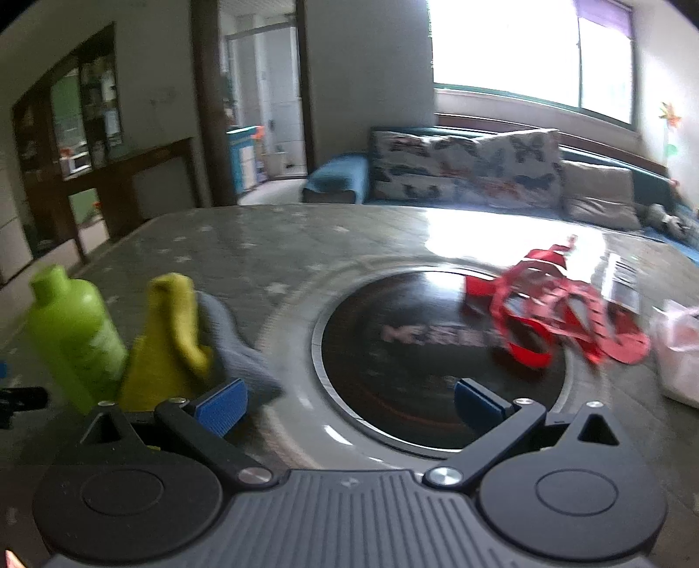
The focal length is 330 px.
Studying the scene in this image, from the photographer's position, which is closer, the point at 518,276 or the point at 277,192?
the point at 518,276

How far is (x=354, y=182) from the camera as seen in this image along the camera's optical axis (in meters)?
1.22

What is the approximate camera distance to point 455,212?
1.644 feet

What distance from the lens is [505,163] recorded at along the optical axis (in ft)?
4.70

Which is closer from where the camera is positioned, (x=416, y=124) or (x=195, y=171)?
(x=416, y=124)

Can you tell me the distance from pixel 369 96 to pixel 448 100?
0.82m

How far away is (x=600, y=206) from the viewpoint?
4.318 ft

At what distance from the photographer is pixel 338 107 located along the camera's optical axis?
165.1 cm

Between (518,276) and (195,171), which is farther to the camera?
(195,171)

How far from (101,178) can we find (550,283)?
215.3 centimetres

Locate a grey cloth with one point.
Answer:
(232, 345)

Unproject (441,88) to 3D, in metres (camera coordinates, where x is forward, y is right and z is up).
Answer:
(2.005, 0.690, 1.641)

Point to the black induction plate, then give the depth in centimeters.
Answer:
(419, 349), 24.7 centimeters

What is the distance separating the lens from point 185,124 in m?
1.79

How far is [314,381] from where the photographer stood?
0.738 feet

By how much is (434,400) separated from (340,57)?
194.6cm

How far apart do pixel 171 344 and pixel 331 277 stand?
19.5 centimetres

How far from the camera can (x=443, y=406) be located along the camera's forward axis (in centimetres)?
20.2

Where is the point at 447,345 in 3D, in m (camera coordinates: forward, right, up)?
(0.250, 0.076, -0.033)
